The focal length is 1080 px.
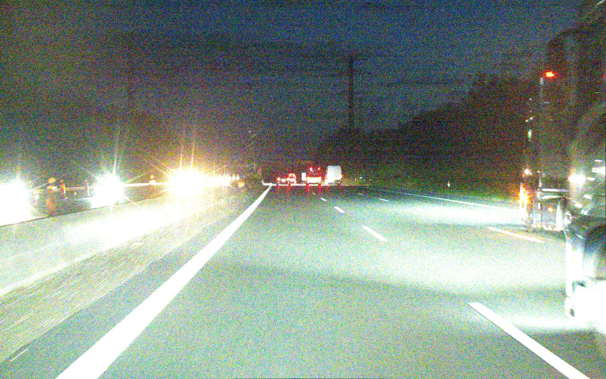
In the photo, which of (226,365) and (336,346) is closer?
(226,365)

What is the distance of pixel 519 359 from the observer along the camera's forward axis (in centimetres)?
883

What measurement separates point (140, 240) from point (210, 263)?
19.7ft

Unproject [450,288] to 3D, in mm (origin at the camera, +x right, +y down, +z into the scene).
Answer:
(1958, 1335, 14189)

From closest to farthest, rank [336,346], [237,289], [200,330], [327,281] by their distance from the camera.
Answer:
[336,346]
[200,330]
[237,289]
[327,281]

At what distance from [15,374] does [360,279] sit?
7.84m

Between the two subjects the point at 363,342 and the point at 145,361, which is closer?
the point at 145,361

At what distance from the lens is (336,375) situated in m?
8.07

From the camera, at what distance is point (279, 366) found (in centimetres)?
849

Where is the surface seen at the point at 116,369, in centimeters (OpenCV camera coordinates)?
(-141, 139, 828)

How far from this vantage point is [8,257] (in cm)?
1387

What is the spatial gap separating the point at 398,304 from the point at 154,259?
6.88 metres

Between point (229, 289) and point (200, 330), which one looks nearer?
point (200, 330)

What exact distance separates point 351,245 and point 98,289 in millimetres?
9098

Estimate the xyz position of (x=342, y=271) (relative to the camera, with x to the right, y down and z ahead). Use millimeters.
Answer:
(637, 1293, 16490)

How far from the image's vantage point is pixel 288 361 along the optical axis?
870 cm

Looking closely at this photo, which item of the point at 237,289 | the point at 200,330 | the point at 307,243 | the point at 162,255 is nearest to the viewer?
the point at 200,330

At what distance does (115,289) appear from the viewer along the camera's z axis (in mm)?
13738

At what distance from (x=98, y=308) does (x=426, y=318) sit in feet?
11.7

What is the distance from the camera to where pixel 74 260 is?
17.1 metres

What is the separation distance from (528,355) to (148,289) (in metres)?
6.09

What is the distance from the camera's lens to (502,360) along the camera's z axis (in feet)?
29.1

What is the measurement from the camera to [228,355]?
902 cm
